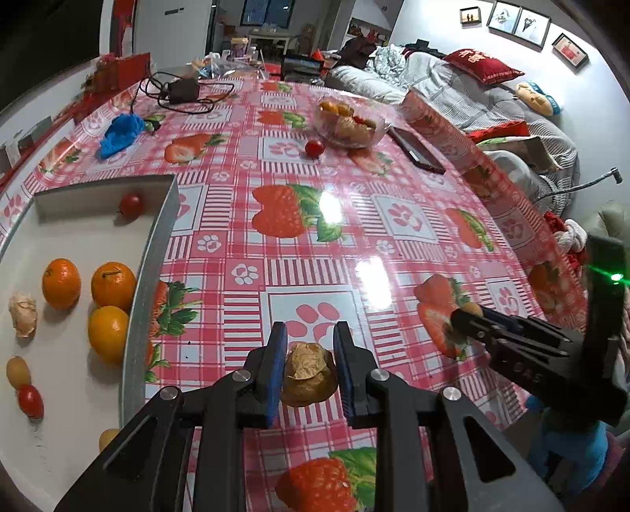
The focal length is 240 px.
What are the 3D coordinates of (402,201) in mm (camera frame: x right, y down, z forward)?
(117, -85, 279)

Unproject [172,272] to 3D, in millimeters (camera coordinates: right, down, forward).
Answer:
(-103, 3, 161)

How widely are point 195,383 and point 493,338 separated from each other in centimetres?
19.6

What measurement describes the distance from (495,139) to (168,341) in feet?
4.205

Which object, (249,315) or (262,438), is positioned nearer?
(262,438)

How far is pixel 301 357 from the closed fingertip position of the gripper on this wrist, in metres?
0.032

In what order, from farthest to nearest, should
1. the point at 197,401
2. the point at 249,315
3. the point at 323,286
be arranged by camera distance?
the point at 323,286 → the point at 249,315 → the point at 197,401

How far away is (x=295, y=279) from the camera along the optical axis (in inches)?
7.15

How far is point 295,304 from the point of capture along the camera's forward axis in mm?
170

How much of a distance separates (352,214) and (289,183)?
0.245 ft

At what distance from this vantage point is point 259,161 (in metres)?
0.264

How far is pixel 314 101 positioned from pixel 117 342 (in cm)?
56.6

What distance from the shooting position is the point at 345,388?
0.076 metres

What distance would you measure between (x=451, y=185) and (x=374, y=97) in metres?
1.500

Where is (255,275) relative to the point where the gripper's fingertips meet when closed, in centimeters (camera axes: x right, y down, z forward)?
(-3.9, -3.0, 4.6)

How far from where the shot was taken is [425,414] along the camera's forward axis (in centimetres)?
6.0

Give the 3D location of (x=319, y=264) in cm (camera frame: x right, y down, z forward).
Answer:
(0.8, -0.3, 19.4)

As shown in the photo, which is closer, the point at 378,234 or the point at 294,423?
the point at 294,423

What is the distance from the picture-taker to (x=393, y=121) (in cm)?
50.6

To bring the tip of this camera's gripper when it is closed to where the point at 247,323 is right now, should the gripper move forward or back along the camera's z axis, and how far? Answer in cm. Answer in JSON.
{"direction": "forward", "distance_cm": 2.4}

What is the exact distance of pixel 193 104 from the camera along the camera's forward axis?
36.1cm

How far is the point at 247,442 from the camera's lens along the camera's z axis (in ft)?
0.359

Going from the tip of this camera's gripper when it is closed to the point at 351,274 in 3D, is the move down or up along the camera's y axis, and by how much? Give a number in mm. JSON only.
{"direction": "up", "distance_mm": 30}

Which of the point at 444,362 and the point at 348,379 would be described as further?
the point at 444,362

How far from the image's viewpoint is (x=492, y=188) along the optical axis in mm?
354

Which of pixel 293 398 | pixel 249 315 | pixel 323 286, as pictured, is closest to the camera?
pixel 293 398

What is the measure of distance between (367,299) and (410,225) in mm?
121
